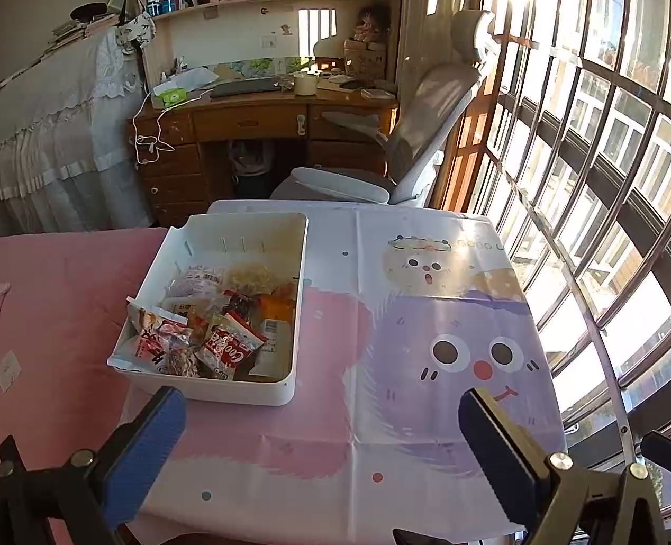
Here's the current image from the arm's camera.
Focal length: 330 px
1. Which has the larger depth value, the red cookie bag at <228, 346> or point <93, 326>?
Point <93, 326>.
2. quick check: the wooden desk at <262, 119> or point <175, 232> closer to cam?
Point <175, 232>.
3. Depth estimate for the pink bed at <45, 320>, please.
About 24.0 inches.
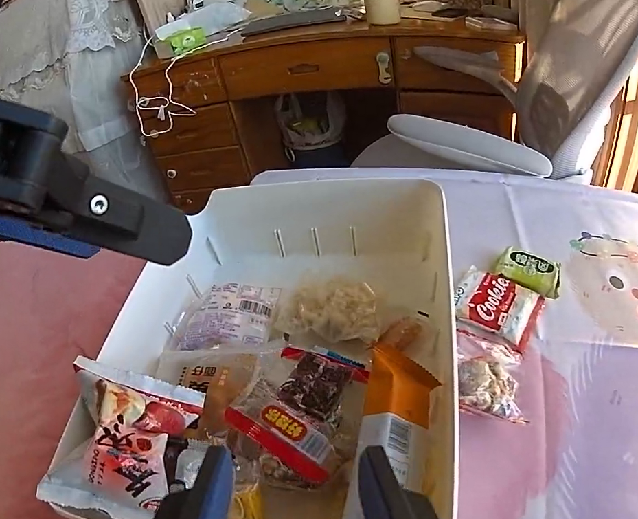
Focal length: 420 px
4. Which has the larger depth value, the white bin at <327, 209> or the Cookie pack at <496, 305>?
The white bin.
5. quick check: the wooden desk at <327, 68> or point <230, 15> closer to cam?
The wooden desk at <327, 68>.
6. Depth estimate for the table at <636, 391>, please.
About 10.5 inches.
